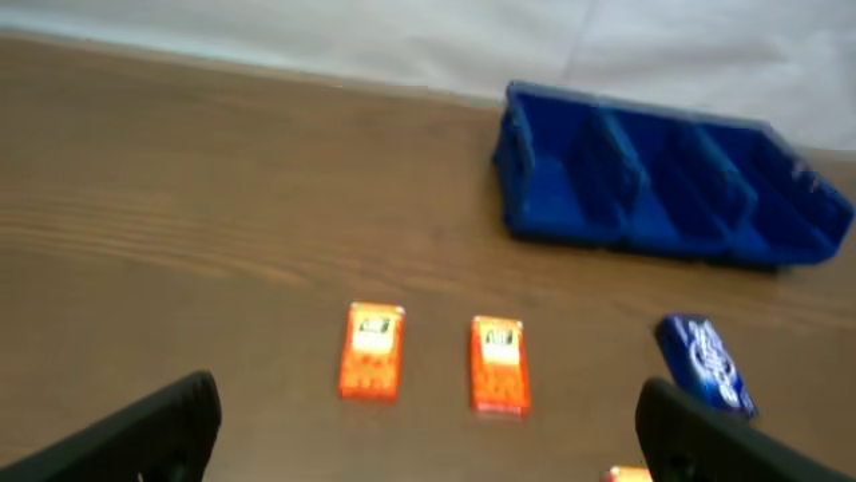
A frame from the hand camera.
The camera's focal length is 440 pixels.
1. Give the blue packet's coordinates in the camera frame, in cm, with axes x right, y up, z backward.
(20.1, -8.6, -30.7)
